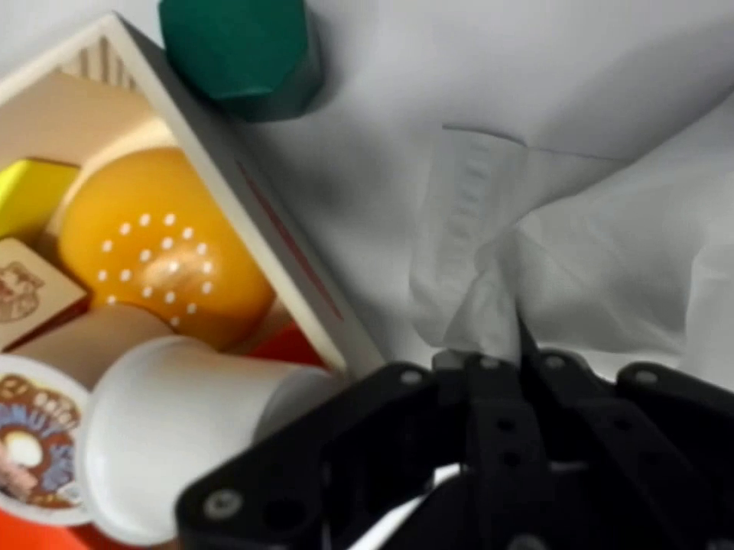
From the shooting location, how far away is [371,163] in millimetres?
185

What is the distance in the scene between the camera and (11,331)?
15.3 centimetres

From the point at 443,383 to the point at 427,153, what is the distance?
86 millimetres

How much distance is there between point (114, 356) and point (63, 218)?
0.061 m

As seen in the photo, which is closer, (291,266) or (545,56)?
(291,266)

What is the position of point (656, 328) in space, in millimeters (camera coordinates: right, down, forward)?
(89, 16, 171)

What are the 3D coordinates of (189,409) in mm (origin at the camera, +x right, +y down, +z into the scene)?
(-34, 26, 110)

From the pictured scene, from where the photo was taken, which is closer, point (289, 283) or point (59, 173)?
point (289, 283)

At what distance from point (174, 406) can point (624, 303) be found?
0.429 ft

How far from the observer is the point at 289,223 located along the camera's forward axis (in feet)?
0.572

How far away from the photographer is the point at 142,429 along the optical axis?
0.362 feet

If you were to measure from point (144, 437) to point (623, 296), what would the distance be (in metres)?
0.137

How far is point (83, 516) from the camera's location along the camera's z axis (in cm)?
13.7

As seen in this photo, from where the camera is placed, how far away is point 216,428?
107mm

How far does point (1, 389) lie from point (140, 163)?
0.074m

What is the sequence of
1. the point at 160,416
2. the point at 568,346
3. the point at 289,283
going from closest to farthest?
1. the point at 160,416
2. the point at 289,283
3. the point at 568,346

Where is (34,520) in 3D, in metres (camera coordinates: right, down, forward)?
(-0.081, 0.060, 0.140)

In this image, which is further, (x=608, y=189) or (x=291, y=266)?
(x=608, y=189)

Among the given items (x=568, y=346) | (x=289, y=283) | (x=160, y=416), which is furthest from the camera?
(x=568, y=346)

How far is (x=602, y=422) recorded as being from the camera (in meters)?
0.097

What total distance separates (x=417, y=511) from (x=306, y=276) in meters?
0.078

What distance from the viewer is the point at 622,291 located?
170 millimetres

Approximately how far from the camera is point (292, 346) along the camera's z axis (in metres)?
0.158
